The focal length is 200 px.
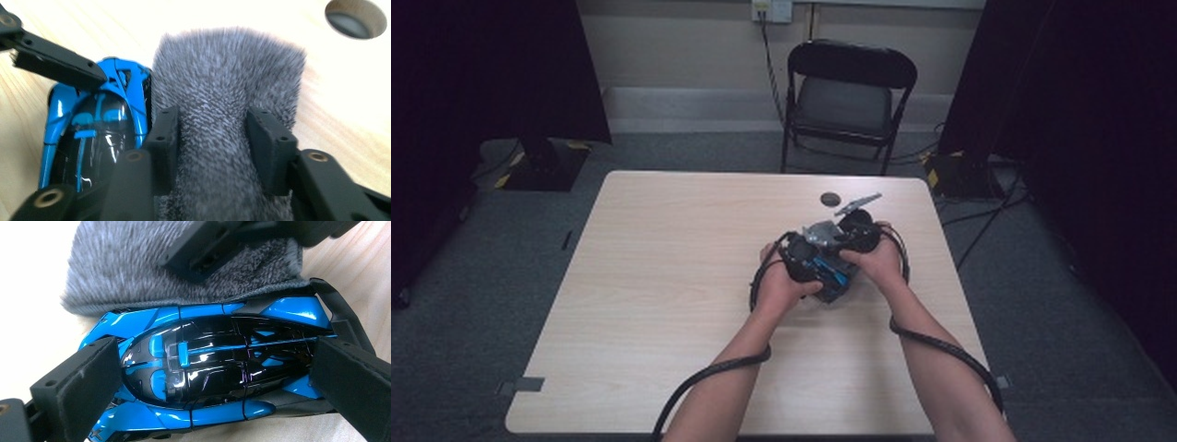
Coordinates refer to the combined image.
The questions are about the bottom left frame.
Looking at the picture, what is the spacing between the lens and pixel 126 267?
0.107m

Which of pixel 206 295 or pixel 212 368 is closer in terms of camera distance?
pixel 212 368

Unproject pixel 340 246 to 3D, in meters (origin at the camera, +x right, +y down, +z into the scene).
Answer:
(0.122, -0.072, 0.167)

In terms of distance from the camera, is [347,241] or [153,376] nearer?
[153,376]

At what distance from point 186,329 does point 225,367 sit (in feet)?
0.085

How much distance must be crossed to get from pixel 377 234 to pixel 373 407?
0.627ft

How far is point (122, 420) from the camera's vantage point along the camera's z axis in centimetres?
8.8

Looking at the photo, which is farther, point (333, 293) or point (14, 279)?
point (14, 279)

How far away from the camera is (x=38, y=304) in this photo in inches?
5.43

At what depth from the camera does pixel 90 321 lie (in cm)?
13.3

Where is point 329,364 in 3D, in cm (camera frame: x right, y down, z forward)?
(4.9, 1.2, 7.3)

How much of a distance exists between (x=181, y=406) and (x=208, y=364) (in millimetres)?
23

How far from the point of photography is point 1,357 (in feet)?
0.401

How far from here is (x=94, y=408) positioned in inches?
2.60

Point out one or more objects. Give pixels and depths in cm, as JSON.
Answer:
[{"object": "toy car", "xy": [207, 359], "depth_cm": 8.9}]

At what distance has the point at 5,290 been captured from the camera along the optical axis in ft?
0.466

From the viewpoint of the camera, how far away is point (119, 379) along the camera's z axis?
0.091 m

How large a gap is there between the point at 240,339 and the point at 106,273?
0.261 feet
